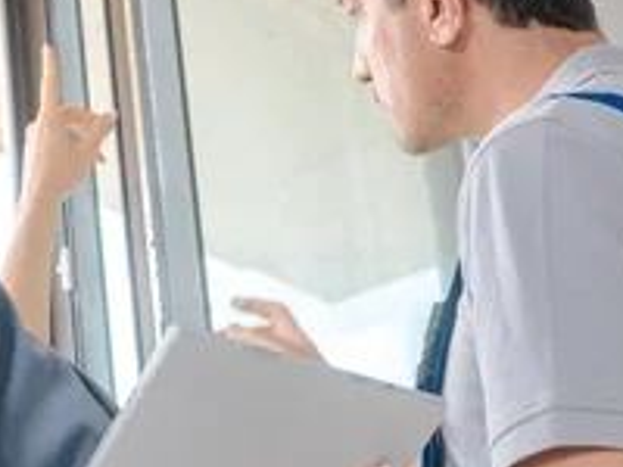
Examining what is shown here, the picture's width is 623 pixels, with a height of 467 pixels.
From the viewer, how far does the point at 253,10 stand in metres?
2.55

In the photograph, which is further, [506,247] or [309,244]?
[309,244]

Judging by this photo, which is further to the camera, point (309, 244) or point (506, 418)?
point (309, 244)

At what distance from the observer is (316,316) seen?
2.48 meters

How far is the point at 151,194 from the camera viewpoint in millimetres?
1988

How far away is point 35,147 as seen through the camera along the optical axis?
1.71 m

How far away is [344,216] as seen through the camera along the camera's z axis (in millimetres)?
2639

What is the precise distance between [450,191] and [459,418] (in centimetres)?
177

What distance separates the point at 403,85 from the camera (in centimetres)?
151

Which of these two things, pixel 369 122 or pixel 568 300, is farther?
pixel 369 122

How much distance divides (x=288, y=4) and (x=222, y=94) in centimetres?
32

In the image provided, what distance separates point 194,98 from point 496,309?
1238 mm

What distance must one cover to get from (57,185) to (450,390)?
24.0 inches

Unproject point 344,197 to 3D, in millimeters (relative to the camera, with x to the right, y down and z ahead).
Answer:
(55, -59, 2657)

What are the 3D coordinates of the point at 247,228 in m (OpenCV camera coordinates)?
(-0.10, -0.01, 2.36)

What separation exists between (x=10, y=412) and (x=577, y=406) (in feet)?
1.27

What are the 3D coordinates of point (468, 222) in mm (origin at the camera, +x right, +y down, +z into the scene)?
(119, -8, 1198)

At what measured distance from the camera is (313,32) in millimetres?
2673

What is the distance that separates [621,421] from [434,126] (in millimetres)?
521

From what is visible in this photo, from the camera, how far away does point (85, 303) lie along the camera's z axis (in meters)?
1.99

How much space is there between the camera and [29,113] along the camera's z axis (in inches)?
81.2
